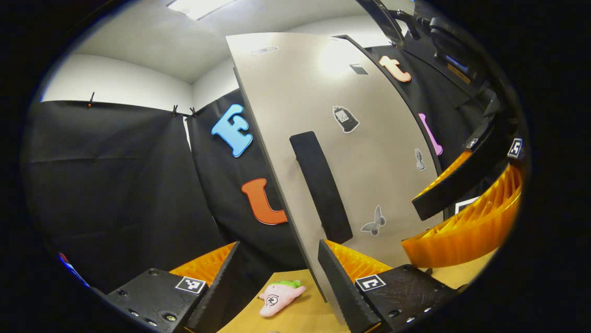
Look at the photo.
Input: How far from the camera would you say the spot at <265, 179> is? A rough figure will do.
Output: Maybe 0.88 meters.
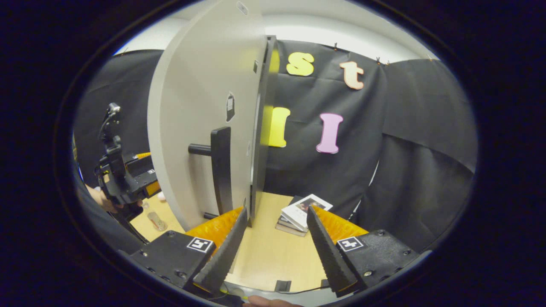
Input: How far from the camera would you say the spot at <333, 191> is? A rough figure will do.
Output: Maybe 0.93 meters.
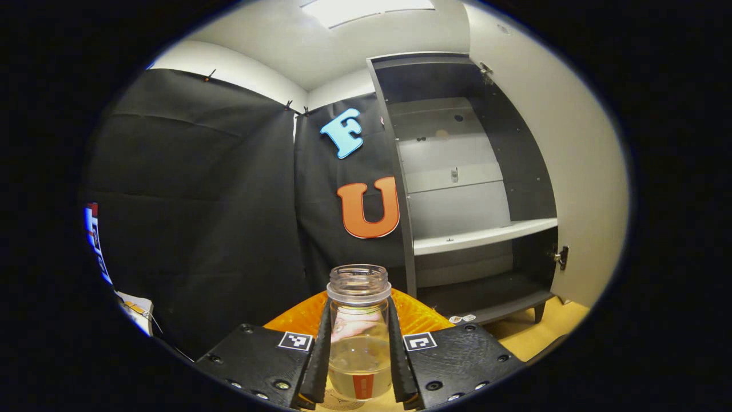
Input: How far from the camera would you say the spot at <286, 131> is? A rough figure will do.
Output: Maybe 0.99 meters.
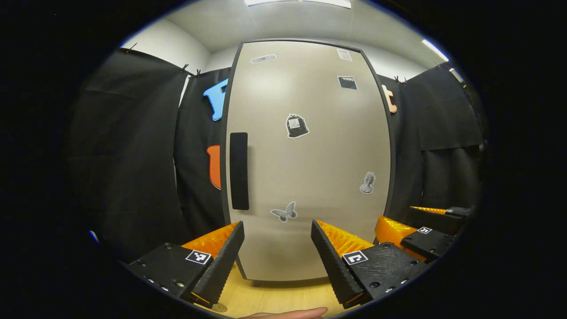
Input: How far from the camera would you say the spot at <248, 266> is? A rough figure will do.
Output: Maybe 0.27 meters.
